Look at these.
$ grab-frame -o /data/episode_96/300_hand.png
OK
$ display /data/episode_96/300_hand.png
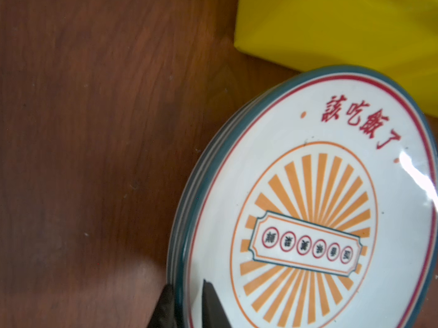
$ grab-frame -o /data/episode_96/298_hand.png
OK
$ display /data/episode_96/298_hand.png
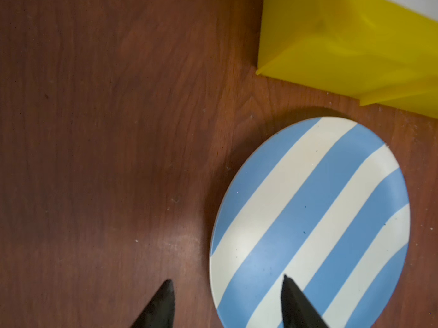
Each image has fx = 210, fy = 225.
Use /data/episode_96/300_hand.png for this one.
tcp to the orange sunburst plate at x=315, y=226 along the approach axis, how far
Moving straight along its axis, the tool tip reaches the level of the orange sunburst plate at x=315, y=226 after 2.1 inches.
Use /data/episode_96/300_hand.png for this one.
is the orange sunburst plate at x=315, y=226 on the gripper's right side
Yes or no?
Yes.
